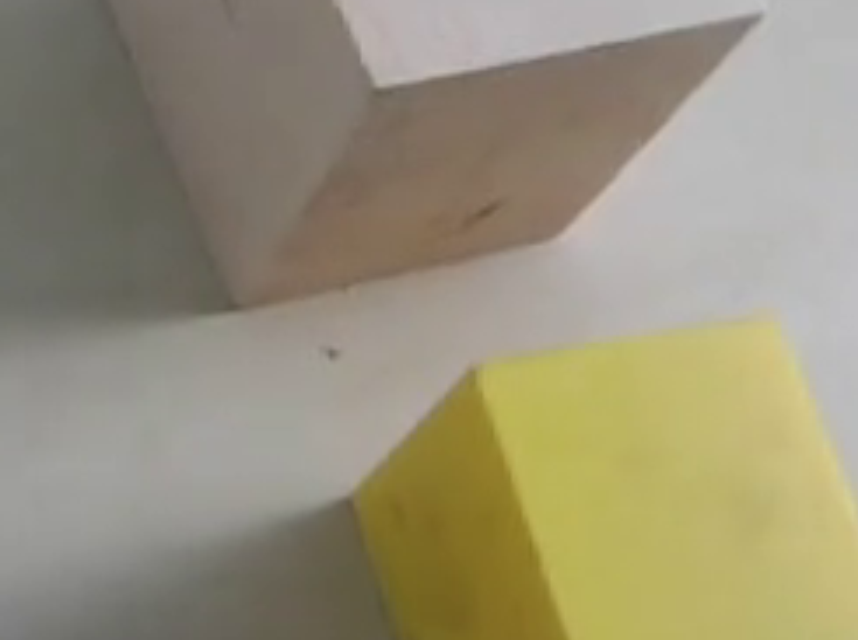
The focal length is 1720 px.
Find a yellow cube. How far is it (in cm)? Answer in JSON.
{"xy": [621, 547], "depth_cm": 26.8}
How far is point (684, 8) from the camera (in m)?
0.288
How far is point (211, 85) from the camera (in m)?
0.315
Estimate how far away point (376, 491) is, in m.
0.315
